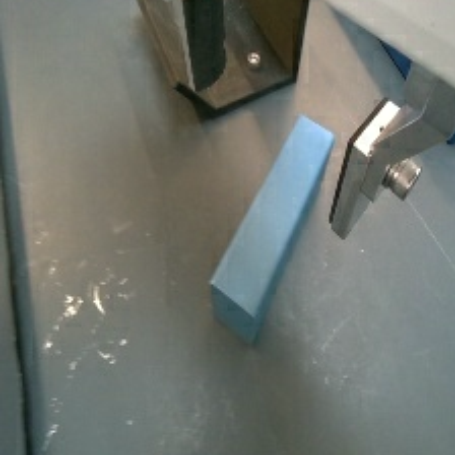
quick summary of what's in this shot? A blue rectangular bar lies on a scratched grey surface, with a metal gripper finger to its right and a dark bracket-like part at the top.
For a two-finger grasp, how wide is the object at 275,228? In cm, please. 2.7
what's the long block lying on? It's lying on a grey, scuffed flat surface.
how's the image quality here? a bit soft and low-res, with some glare
